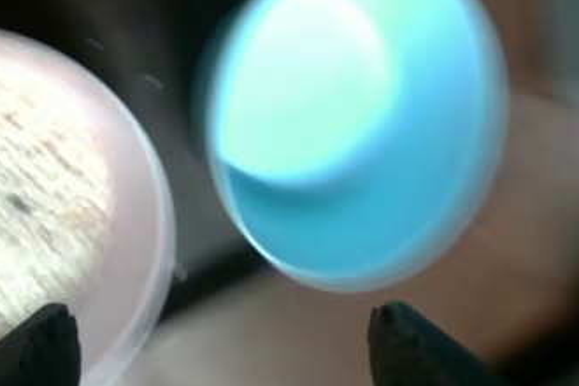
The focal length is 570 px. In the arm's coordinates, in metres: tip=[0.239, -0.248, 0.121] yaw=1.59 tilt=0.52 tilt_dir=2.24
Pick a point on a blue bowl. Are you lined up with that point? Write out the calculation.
Blue bowl: pixel (353, 93)
Where the gripper would land: (85, 186)
Gap right in the image ≈ 0.119 m
Gap up in the image ≈ 0.027 m
Image right, in the arm's axes = (cos(yaw), sin(yaw)) = (cos(1.59), sin(1.59)) = (-0.019, 1.000)
Image up, in the arm's axes = (-sin(yaw), cos(yaw)) = (-1.000, -0.019)
Move = gap right × image right + gap up × image up = 0.119 × (-0.019, 1.000) + 0.027 × (-1.000, -0.019) = (-0.029, 0.118) m
Goal = tip + move = (0.239, -0.248) + (-0.029, 0.118) = (0.210, -0.130) m
Distance to move = √((-0.029)² + 0.118²) = 0.122 m
Lined up (within 0.02 m)? 0.122 ≥ 0.02, so no
